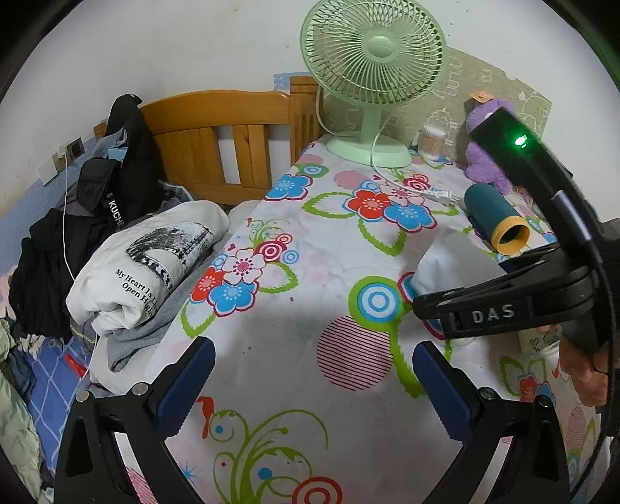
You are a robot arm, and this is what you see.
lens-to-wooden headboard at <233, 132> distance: 53 cm.
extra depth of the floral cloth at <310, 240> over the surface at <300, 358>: 8 cm.
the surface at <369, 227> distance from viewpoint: 26 cm.
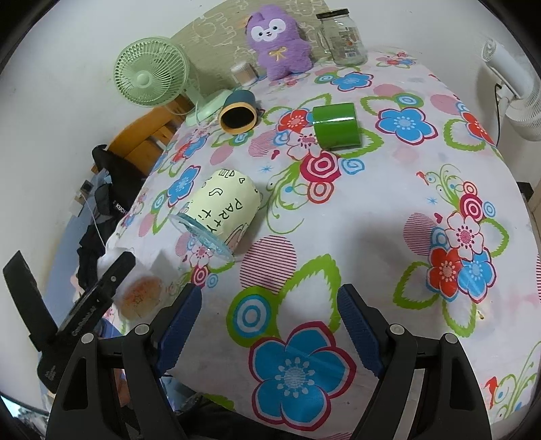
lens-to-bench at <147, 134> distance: 73 cm.
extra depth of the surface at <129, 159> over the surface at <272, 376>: 75 cm.
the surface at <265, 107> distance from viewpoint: 36 cm.
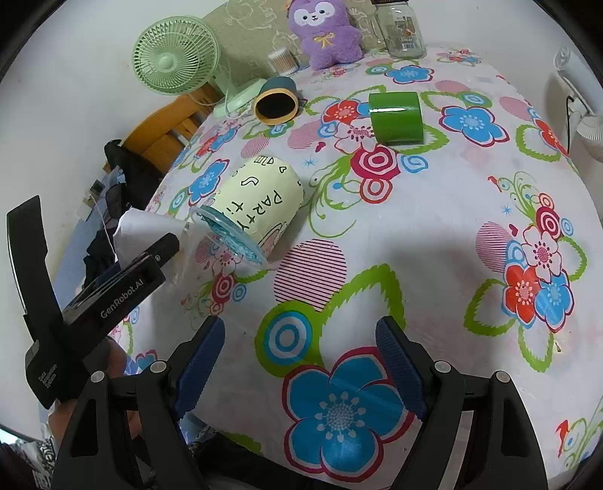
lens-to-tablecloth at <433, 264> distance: 13 cm.
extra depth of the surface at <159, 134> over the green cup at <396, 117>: 56 cm.
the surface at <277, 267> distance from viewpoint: 19 cm.
